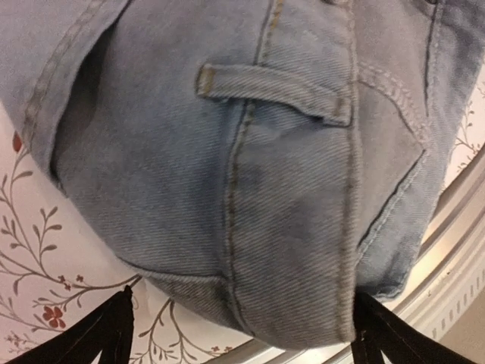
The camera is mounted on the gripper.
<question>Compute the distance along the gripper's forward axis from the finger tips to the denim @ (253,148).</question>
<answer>Approx. 1.6 cm.</answer>
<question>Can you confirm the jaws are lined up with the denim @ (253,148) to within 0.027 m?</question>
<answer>no</answer>
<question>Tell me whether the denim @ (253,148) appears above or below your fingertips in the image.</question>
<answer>Above.</answer>
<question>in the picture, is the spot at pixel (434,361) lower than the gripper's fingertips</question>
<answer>Yes.</answer>
